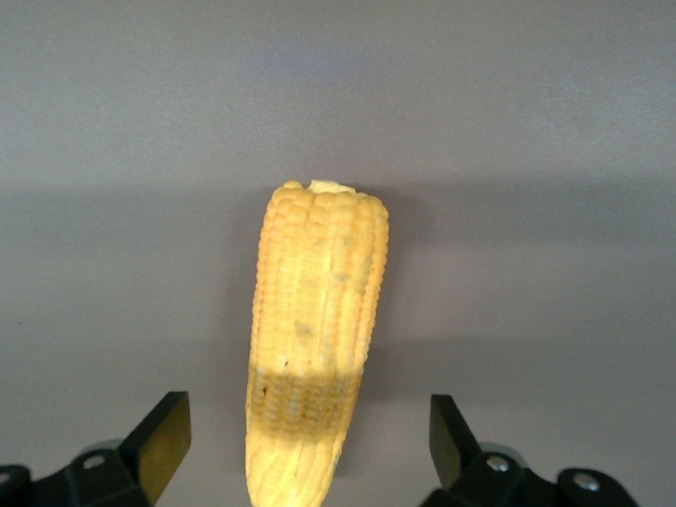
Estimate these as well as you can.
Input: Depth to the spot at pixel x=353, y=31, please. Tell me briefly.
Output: Looks like 6.7 inches.
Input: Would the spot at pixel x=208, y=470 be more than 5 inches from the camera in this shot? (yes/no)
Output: yes
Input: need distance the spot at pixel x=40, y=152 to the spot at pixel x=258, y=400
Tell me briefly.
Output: 6.1 inches or so.
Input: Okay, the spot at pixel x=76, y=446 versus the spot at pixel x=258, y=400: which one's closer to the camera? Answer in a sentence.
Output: That would be the spot at pixel x=258, y=400.
